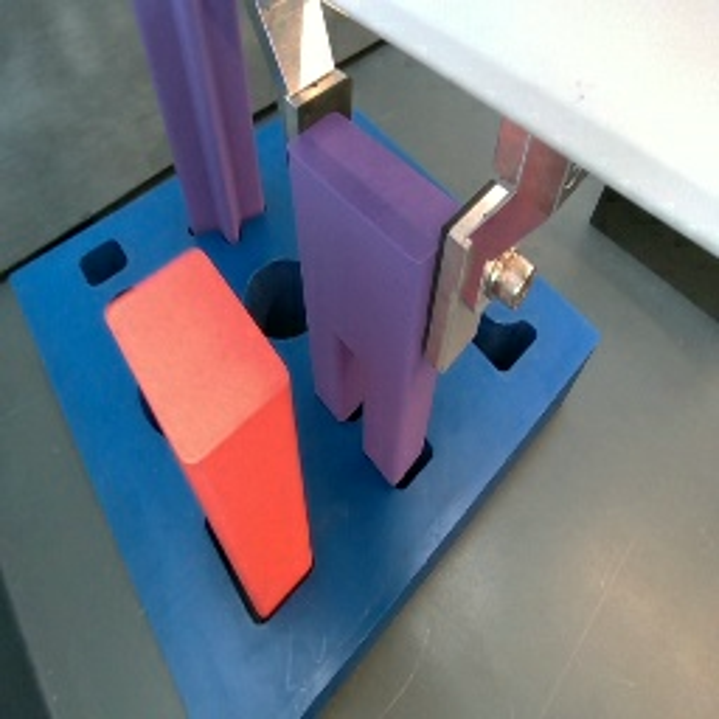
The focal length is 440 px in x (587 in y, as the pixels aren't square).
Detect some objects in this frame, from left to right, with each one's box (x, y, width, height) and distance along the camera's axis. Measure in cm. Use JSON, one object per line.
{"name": "blue board with holes", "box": [11, 124, 587, 595], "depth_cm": 18.1}
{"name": "red block", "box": [107, 250, 205, 368], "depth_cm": 9.2}

